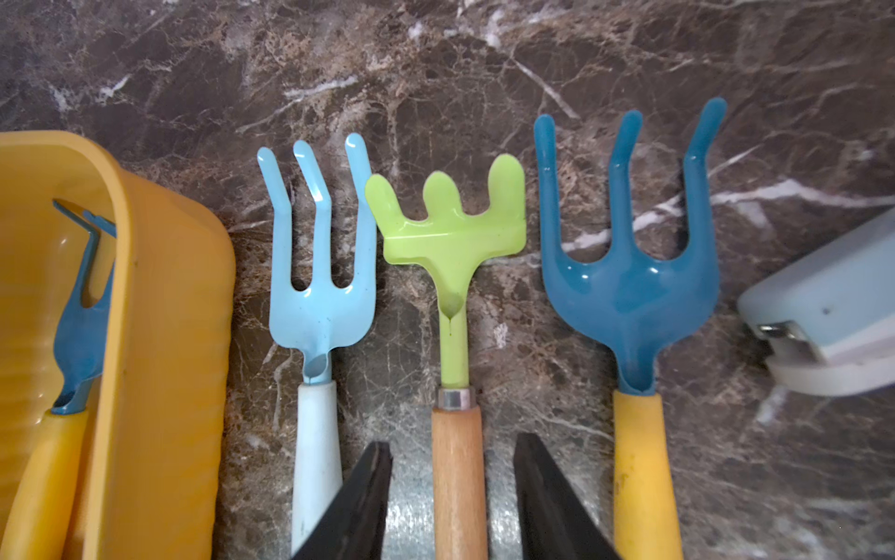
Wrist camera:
Measured sideways from the fingers, the position of the rounded yellow plastic storage box near (150, 458) is 0.120 m left.
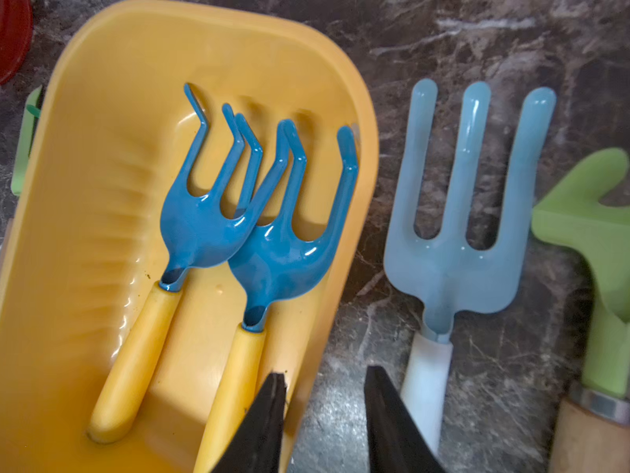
Measured sideways from the fingers, the position of the rounded yellow plastic storage box near (86, 255) is 0.132 m left.
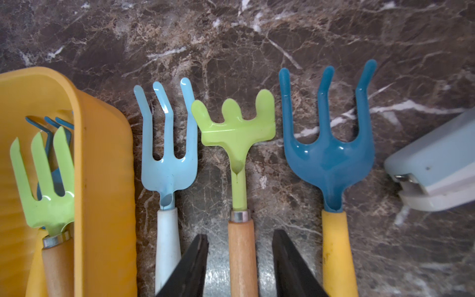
Measured sideways from the fingers, the position of the light blue fork near (169, 174) is 0.067 m left.
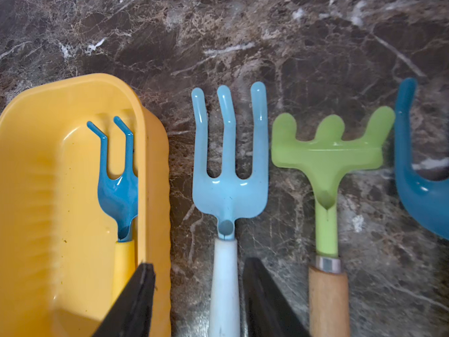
Measured sideways from the fingers, the position of the rounded yellow plastic storage box near (49, 234) is 0.150 m left.
